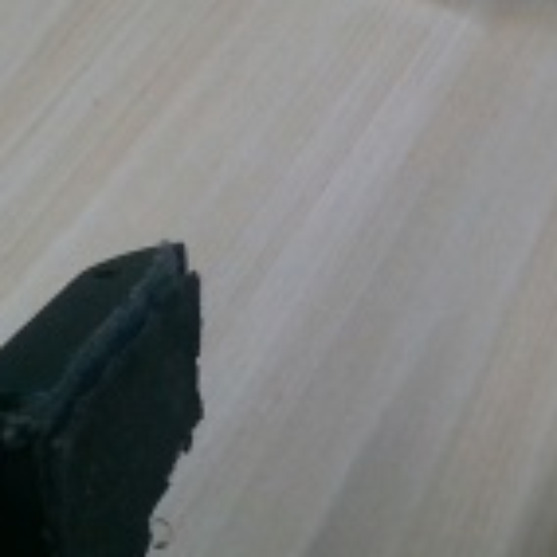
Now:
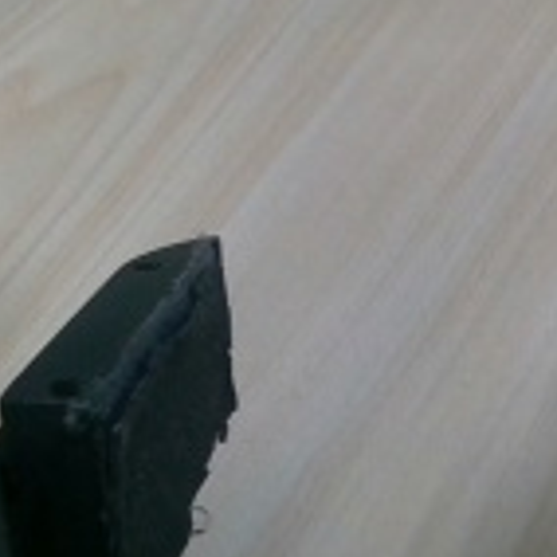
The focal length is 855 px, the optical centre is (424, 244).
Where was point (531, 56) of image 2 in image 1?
[348, 124]
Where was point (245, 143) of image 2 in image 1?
[0, 239]
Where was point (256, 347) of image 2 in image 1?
out of view
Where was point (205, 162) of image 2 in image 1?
out of view
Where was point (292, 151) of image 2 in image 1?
[57, 247]
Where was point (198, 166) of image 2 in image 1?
out of view
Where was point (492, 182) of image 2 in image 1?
[295, 279]
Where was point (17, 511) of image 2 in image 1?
on the gripper
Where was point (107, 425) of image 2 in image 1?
on the gripper
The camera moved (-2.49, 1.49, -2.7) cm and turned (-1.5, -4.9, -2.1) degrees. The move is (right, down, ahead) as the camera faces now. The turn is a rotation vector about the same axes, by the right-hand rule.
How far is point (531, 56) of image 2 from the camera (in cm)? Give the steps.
Match in image 1: (348, 124)
Lens distortion: small
Without the rotation = (348, 124) rotated by (1.5, 4.9, 2.1) degrees = (426, 100)
Disparity in x = 426 − 531 = -105 px
Pixels from centre = 426 − 424 = 2 px
Depth = (focal length × move right − pixels from centre × move ahead) ÷ disparity = (855 × (-2.49) − 2 × (-2.7)) ÷ (-105) = (-2128.95 − (-5.4)) ÷ (-105) = -2123.55 ÷ (-105) = 20.2 cm
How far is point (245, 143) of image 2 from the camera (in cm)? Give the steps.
Match in image 1: (0, 239)
Lens distortion: small
Without the rotation = (0, 239) rotated by (1.5, 4.9, 2.1) degrees = (88, 204)
Disparity in x = 88 − 245 = -157 px
Pixels from centre = 88 − 424 = -336 px
Depth = (focal length × move right − pixels from centre × move ahead) ÷ disparity = (855 × (-2.49) − (-336) × (-2.7)) ÷ (-157) = (-2128.95 − 907.2) ÷ (-157) = -3036.15 ÷ (-157) = 19.3 cm
